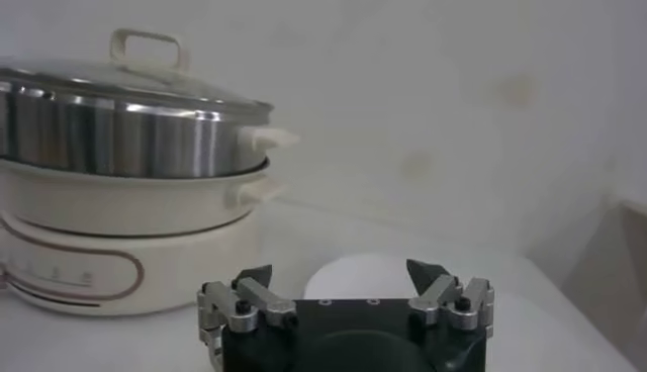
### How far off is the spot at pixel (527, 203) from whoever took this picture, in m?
About 0.674 m.

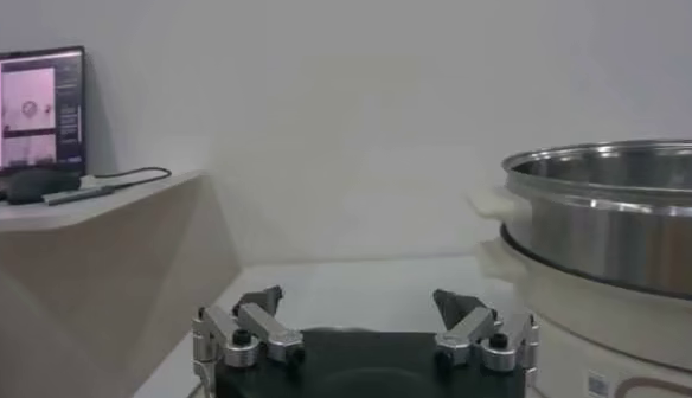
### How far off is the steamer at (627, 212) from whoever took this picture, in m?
About 0.269 m.

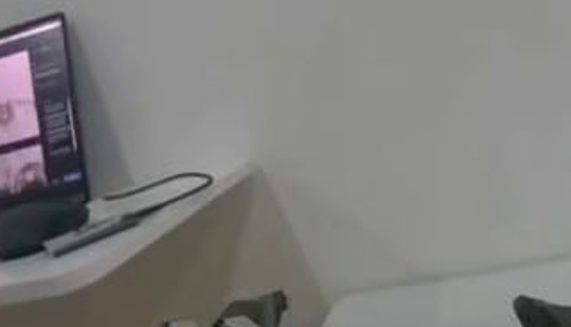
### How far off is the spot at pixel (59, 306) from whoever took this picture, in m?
About 0.965 m.

